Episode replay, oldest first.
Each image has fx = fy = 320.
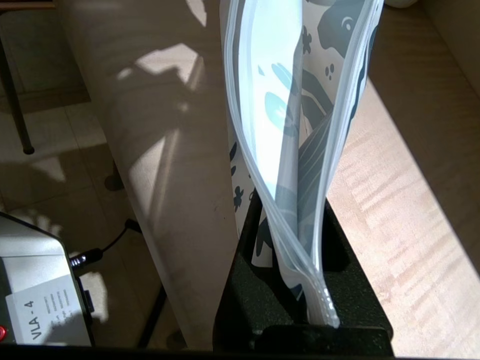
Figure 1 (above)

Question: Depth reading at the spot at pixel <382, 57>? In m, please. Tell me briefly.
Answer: Maybe 0.298m.

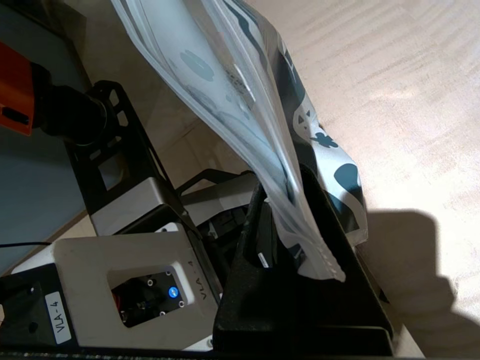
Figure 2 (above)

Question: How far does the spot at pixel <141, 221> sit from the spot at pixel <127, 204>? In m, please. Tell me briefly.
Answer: I get 0.039m.

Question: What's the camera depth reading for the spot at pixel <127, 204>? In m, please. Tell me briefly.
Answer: That's 0.546m.

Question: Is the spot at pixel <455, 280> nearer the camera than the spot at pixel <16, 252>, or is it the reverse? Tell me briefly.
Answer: Should be the spot at pixel <455, 280>.

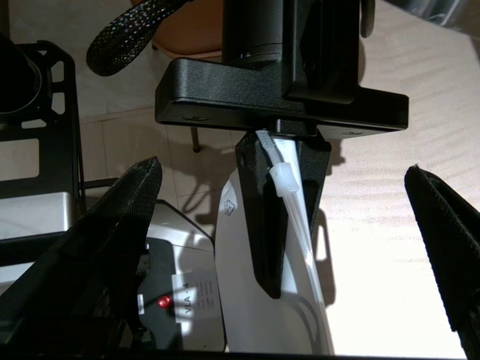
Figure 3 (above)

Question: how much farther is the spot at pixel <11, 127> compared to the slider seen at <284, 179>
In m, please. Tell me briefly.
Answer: Depth difference is 0.338m.

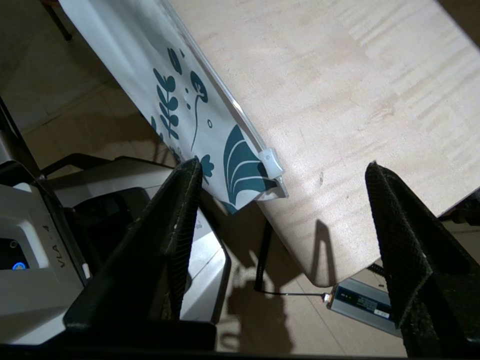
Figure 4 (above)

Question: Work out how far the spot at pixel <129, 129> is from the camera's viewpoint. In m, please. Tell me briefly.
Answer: It's roughly 1.113m from the lens.

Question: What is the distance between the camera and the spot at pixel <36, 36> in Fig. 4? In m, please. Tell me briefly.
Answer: It's about 1.223m away.

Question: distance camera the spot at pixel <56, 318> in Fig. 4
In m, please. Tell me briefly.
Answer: It's 0.390m away.

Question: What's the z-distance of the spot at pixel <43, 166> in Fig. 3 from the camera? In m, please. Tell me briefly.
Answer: Somewhere near 0.440m.

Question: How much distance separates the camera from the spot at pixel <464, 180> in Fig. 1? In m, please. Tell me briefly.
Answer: Close to 0.279m.

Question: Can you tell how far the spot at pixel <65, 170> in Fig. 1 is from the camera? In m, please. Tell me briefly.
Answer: Depth: 0.935m.

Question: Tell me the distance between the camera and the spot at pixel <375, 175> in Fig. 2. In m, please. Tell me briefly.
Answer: Approximately 0.230m.

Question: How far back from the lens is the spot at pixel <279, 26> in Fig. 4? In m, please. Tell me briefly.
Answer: That's 0.260m.

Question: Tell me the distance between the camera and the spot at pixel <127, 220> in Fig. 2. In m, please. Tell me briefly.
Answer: The depth is 0.541m.

